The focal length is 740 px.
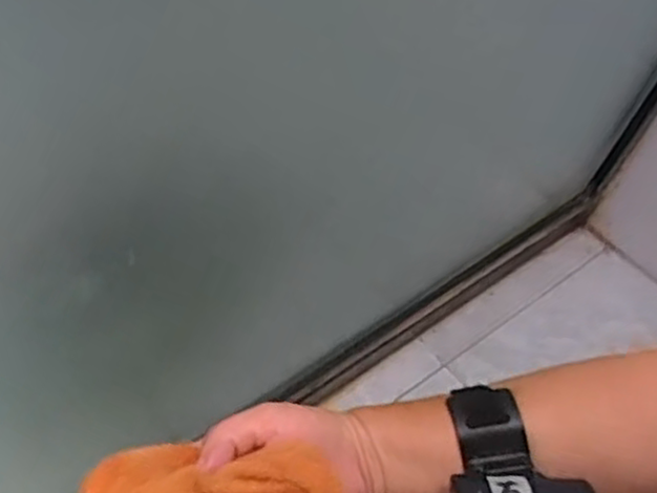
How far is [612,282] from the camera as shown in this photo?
3.225 ft

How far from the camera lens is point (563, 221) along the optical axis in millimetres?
945

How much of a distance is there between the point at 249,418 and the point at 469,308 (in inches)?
21.11

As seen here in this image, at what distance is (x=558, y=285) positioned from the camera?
962mm

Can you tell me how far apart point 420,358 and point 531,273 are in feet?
0.660

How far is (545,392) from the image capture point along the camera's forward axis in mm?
422

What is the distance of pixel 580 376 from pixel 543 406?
28 millimetres

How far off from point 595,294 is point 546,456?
60.4cm

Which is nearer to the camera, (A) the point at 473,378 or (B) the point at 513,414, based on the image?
(B) the point at 513,414

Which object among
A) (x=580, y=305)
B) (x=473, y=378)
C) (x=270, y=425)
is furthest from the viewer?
(x=580, y=305)

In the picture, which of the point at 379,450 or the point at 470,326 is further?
the point at 470,326

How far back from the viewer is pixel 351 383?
80.9 centimetres

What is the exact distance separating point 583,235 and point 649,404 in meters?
0.589

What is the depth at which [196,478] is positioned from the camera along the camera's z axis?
0.357m

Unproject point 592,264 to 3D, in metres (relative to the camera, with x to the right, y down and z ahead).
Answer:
(0.323, 0.022, 0.976)

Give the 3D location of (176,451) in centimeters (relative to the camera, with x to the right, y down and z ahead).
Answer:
(-7.9, 10.7, 37.7)

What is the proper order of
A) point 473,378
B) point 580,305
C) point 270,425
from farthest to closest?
point 580,305
point 473,378
point 270,425

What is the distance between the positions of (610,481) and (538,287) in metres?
0.557

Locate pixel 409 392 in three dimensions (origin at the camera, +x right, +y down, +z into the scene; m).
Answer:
(0.085, 0.159, 0.825)

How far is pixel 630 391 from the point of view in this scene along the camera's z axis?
412 mm

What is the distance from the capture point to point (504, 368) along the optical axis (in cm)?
87.4

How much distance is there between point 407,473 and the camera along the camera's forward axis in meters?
0.420

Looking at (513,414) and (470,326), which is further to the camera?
(470,326)
